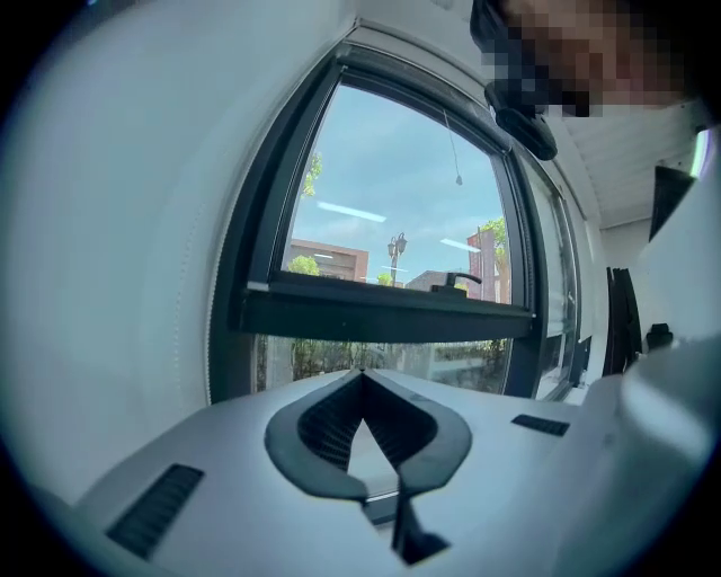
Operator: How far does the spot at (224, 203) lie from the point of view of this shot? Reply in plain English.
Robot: The range from the camera to the spot at (224, 203) is 16.8 centimeters.
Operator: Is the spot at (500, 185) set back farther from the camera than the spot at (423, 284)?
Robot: yep
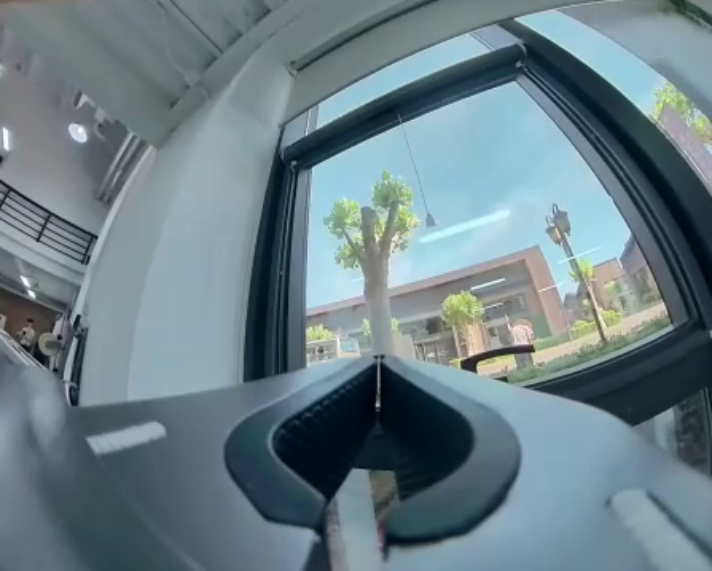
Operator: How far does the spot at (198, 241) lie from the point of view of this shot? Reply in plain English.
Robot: The range from the camera to the spot at (198, 241) is 48.9 centimeters.
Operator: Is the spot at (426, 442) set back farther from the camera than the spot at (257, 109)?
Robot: nope
